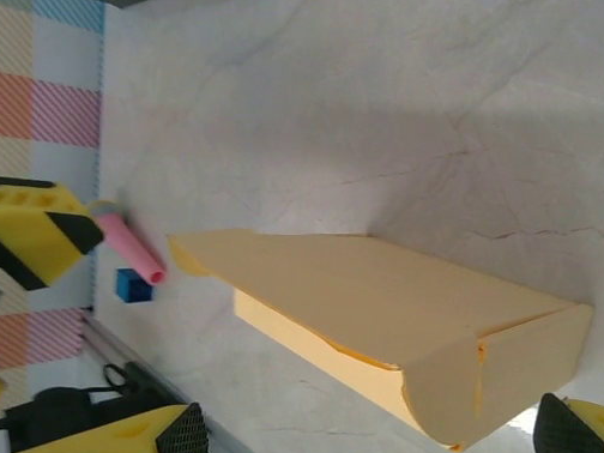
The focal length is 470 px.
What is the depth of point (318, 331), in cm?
14.6
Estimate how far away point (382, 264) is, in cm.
23.9
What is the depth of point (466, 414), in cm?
15.2
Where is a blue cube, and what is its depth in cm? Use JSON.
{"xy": [134, 285], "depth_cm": 55.7}
